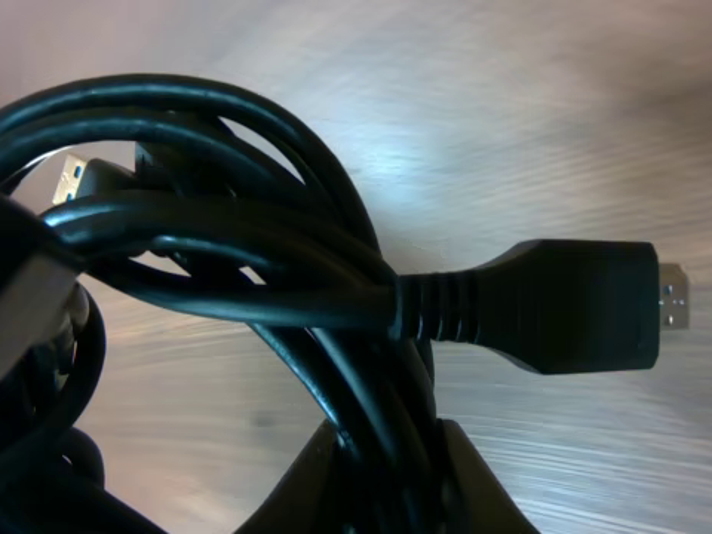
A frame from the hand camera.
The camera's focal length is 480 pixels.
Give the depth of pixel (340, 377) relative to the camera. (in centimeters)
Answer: The depth is 8.2 cm.
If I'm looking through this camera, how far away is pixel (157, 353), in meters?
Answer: Roughly 0.385 m.
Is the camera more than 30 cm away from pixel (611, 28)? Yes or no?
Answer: No.
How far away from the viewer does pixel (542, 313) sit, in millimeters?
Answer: Its depth is about 76 mm.
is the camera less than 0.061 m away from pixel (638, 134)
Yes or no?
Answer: No.
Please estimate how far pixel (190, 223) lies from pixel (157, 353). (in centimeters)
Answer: Around 34.1 cm, point to point.
